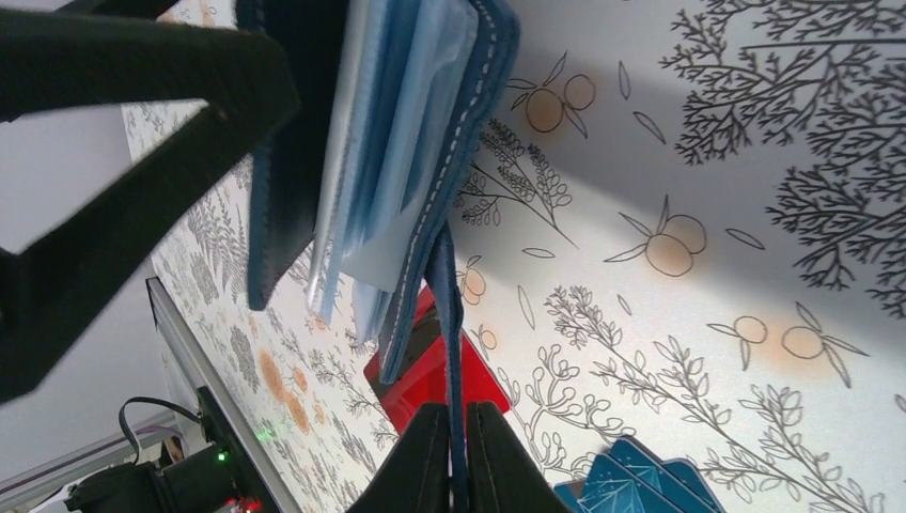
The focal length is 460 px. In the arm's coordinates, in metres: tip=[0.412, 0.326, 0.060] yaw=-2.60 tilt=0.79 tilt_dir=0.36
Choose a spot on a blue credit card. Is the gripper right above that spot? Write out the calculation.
Blue credit card: pixel (677, 467)
Where the gripper would land: (588, 343)
Offset right in the image ≈ 0.028 m
Offset up in the image ≈ -0.026 m
Image right, in the arm's axes = (cos(yaw), sin(yaw)) = (cos(-2.60), sin(-2.60)) = (-0.857, -0.516)
Image up, in the arm's axes = (-sin(yaw), cos(yaw)) = (0.516, -0.857)
Move = offset right × image right + offset up × image up = 0.028 × (-0.857, -0.516) + (-0.026) × (0.516, -0.857) = (-0.037, 0.008) m
Target = tip + move = (0.412, 0.326) + (-0.037, 0.008) = (0.375, 0.334) m
Distance to move = √((-0.037)² + 0.008²) = 0.038 m
Lined up (within 0.02 m)? 0.038 ≥ 0.02, so no
